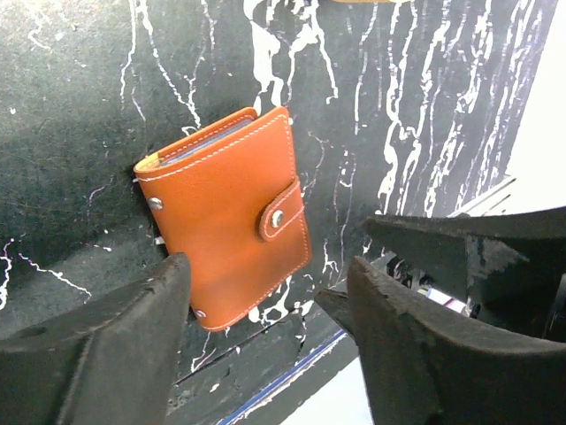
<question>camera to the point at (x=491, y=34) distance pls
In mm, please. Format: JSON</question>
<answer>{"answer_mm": 389}</answer>
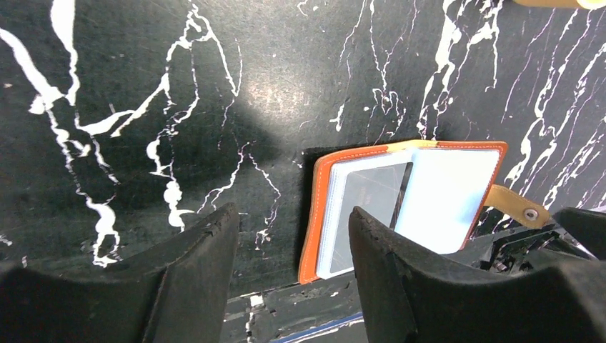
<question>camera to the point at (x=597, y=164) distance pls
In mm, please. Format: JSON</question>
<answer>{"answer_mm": 377}</answer>
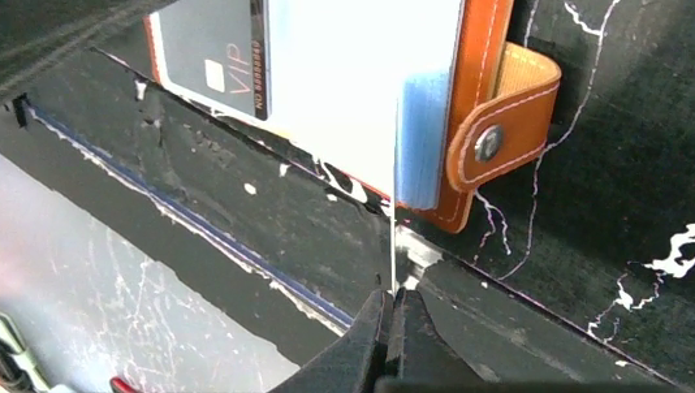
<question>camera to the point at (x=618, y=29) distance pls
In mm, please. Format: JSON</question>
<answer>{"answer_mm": 136}</answer>
